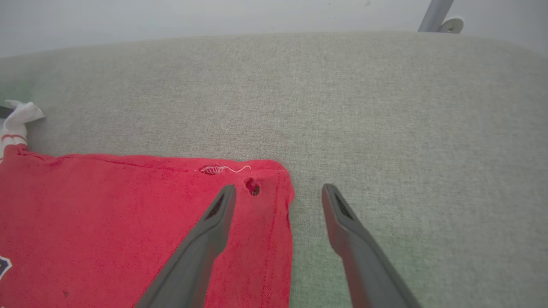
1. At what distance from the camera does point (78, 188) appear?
179 mm
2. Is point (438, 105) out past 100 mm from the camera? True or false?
true
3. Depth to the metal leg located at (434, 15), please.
378 mm
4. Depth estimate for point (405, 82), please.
210 mm
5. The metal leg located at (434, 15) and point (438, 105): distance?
317 mm
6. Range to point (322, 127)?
187 mm
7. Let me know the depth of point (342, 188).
160 mm
